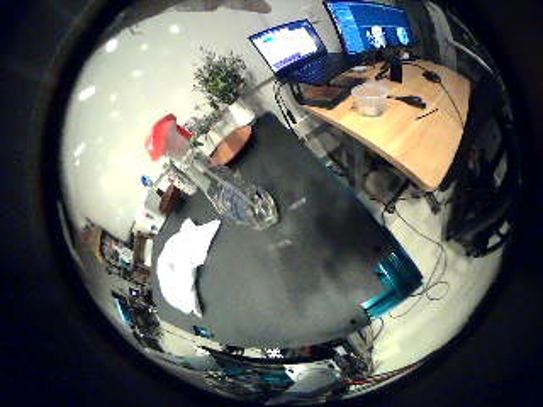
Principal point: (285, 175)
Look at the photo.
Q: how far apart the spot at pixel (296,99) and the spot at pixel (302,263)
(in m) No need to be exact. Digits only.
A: 0.65
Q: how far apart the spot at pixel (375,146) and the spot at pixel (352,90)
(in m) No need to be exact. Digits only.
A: 0.20
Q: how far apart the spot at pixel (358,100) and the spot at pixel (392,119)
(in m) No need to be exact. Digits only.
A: 0.12
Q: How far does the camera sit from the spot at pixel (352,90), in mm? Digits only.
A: 336
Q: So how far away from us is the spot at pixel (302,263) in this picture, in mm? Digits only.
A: 202
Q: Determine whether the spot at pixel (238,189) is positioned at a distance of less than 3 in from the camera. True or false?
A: false
